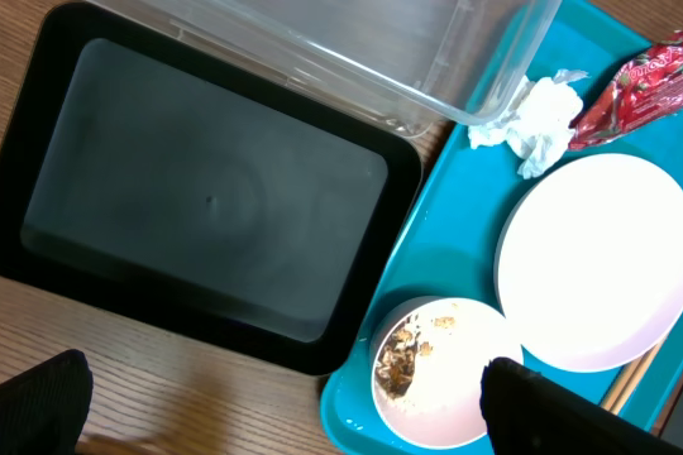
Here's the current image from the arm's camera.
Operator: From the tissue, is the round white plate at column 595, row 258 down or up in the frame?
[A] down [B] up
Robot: [A] down
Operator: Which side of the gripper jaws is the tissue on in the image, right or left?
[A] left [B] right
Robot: [B] right
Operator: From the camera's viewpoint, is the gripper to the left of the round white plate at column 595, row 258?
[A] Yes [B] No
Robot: [A] Yes
